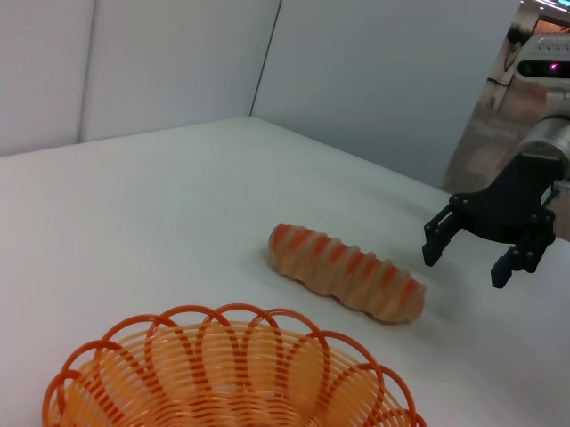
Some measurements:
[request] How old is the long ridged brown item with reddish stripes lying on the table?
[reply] Can't tell from the photo
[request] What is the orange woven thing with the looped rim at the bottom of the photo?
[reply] A basket
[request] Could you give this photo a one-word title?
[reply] Reaching
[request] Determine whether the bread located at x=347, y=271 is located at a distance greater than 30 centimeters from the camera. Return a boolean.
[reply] true
